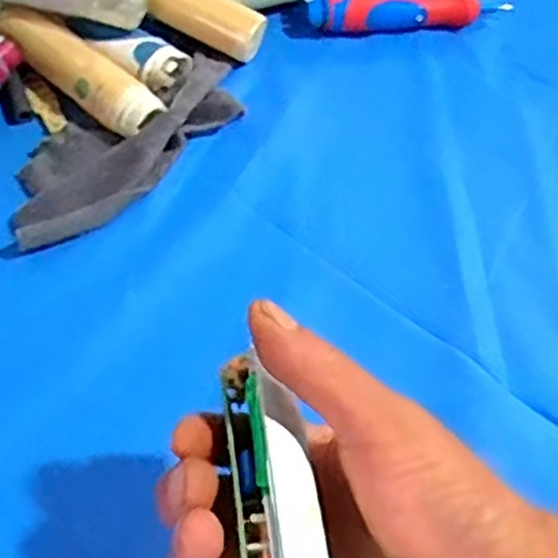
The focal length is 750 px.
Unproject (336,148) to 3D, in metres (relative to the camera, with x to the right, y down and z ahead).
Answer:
(0.037, -0.084, 0.478)

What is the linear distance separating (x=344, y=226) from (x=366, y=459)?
0.220m

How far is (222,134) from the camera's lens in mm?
469

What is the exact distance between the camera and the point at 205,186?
449 millimetres

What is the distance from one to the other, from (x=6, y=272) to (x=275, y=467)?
8.94 inches

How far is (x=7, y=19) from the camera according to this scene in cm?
48.6

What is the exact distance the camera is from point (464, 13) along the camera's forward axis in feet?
1.728

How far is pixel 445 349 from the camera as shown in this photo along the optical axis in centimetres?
39.5

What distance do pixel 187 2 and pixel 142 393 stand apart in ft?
0.871

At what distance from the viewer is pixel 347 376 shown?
25.3 centimetres

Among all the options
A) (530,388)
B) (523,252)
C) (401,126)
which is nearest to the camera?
(530,388)

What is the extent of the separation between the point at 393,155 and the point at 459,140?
1.87 inches

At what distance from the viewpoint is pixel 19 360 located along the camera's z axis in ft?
1.279

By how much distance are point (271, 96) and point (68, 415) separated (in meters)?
0.243

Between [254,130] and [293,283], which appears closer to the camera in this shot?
[293,283]

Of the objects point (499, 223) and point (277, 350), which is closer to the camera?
point (277, 350)

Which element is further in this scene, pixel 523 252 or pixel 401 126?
pixel 401 126

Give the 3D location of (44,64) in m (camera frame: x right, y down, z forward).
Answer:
(-0.149, -0.137, 0.481)

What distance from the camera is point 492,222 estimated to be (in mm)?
451

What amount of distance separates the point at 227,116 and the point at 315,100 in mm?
62

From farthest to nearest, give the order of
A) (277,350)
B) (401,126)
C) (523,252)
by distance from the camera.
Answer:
(401,126) → (523,252) → (277,350)

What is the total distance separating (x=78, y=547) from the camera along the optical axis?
343mm

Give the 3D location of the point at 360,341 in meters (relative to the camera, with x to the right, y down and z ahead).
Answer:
(0.044, 0.034, 0.409)
